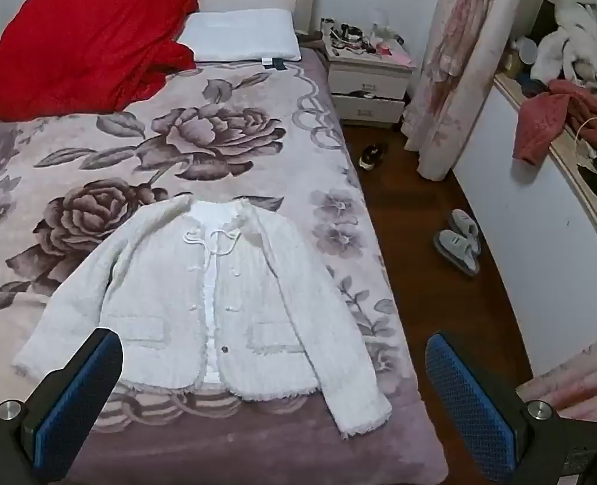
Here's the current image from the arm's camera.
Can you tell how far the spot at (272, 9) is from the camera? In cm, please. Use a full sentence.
The depth of the spot at (272, 9) is 152.2 cm.
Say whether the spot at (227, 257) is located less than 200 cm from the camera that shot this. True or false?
true
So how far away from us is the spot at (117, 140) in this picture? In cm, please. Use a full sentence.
The estimated depth of the spot at (117, 140) from the camera is 107.1 cm.
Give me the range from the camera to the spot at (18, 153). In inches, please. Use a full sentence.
The distance between the lens and the spot at (18, 153) is 38.9 in.
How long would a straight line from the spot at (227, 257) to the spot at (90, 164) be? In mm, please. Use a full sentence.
The distance from the spot at (227, 257) to the spot at (90, 164) is 577 mm.
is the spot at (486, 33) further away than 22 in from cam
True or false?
true
